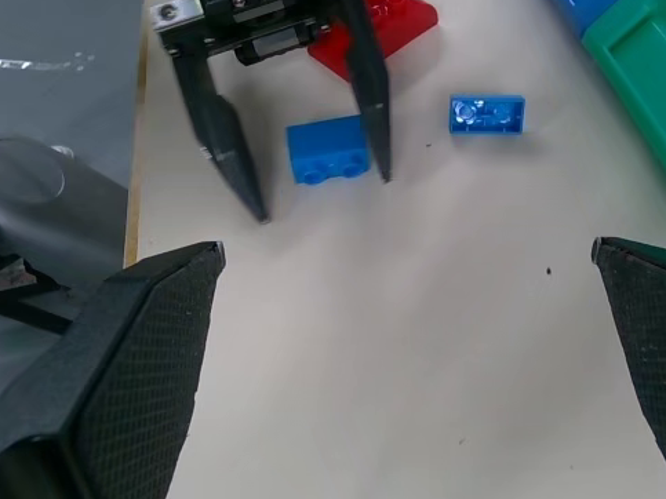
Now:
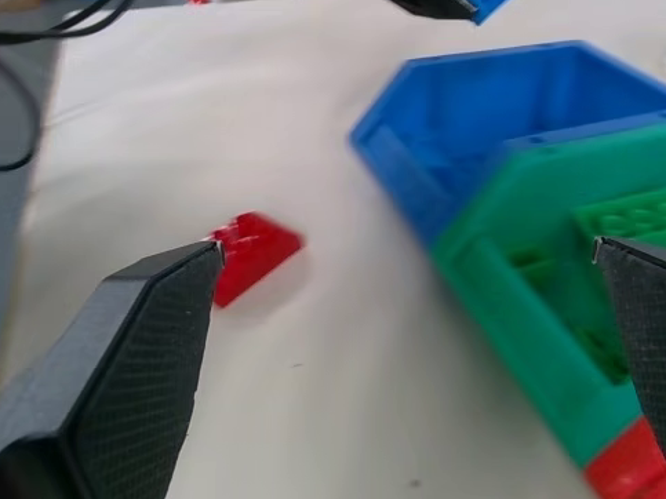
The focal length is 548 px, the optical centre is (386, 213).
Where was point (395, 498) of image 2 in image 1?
[527, 287]
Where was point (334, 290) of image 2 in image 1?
[468, 75]
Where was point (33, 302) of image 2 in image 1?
[162, 69]
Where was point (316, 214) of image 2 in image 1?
out of view
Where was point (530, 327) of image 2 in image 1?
out of view
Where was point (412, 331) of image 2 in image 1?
[555, 125]
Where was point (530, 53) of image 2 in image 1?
out of view
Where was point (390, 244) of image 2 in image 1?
[534, 28]
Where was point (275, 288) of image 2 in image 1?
[404, 69]
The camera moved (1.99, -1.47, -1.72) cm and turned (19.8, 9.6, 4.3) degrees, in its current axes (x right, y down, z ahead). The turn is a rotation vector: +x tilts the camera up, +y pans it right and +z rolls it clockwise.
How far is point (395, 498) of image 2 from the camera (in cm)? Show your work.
Match in image 1: (527, 287)
Lens distortion: small
Corrected for the turn = (527, 287) rotated by (-19.8, -9.6, -4.3) degrees = (455, 484)
Disparity in x = 455 − 395 = 60 px
Pixels from centre = 455 − 386 = 69 px
Depth = (focal length × move right − pixels from centre × move ahead) / disparity = (548 × 1.99 − 69 × (-1.72)) / 60 = (1090.52 − (-118.68)) / 60 = 1209.2 / 60 = 20.2 cm
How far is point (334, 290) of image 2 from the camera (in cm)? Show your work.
Match in image 1: (468, 75)
Lens distortion: small
Corrected for the turn = (468, 75) rotated by (-19.8, -9.6, -4.3) degrees = (371, 266)
Disparity in x = 371 − 334 = 37 px
Pixels from centre = 371 − 386 = -15 px
Depth = (focal length × move right − pixels from centre × move ahead) / disparity = (548 × 1.99 − (-15) × (-1.72)) / 37 = (1090.52 − 25.8) / 37 = 1064.72 / 37 = 28.8 cm
